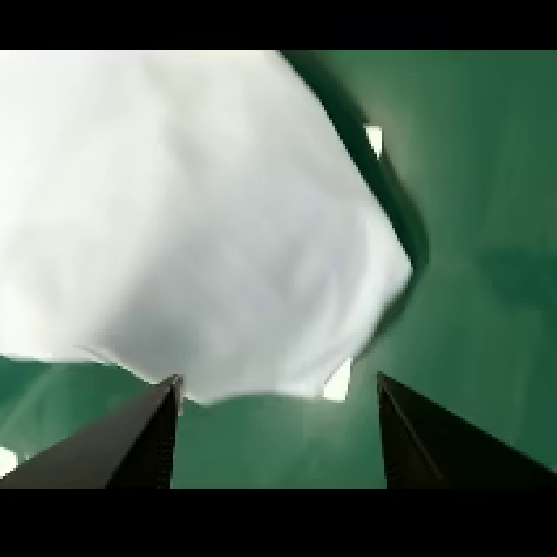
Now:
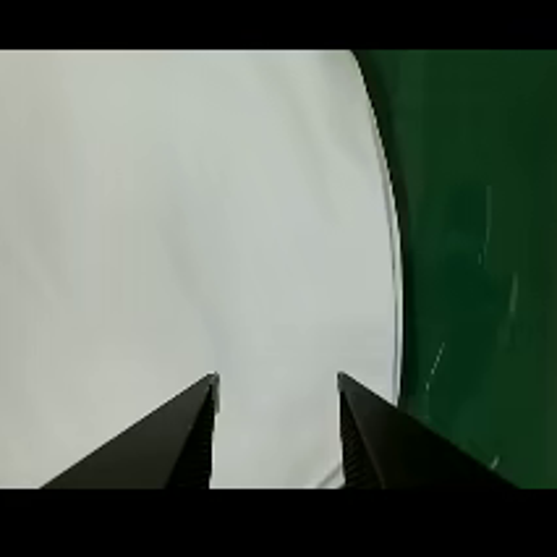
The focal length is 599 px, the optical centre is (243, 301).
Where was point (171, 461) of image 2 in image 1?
on the gripper
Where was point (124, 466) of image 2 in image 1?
on the gripper
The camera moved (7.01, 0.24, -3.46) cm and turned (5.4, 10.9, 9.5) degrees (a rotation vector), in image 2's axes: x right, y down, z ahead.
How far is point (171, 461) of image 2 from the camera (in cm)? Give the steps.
In image 1: it moves with the camera, so can't triangulate
Depth ~ 11.7 cm
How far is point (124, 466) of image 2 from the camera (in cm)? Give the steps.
In image 1: it moves with the camera, so can't triangulate
Depth ~ 11.0 cm
